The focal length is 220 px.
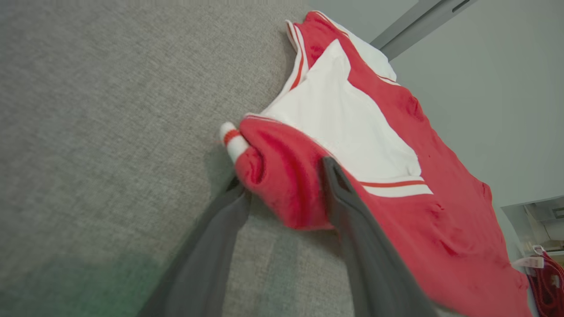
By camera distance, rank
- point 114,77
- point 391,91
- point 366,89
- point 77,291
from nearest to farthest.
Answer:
point 77,291 < point 114,77 < point 366,89 < point 391,91

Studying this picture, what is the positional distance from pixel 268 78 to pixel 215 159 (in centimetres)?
7.3

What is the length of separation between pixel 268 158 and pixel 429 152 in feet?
0.840

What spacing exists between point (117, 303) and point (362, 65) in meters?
0.266

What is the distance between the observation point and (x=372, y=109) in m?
0.188

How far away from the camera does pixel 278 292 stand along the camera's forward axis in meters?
0.100

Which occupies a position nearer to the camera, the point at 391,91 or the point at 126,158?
the point at 126,158

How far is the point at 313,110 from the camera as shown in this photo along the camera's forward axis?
141mm

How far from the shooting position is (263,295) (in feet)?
0.315

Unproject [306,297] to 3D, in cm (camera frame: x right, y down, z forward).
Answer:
(1.2, 6.8, 10.7)

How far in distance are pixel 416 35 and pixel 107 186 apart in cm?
64.8

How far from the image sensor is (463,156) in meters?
0.762

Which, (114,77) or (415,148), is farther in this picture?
(415,148)

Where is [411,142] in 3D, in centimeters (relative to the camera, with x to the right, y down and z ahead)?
(14.6, -1.9, 23.8)

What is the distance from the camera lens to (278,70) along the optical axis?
0.501 ft

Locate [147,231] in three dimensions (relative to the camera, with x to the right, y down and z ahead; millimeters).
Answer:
(-50, 27, 80)

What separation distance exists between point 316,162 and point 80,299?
96 mm

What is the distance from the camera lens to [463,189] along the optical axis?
11.25 inches

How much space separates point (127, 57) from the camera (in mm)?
96

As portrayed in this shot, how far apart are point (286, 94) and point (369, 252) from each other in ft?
0.324

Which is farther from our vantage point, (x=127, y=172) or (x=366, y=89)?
(x=366, y=89)

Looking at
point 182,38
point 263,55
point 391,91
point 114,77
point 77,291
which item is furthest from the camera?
point 391,91

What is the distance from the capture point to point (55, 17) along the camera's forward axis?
85 mm
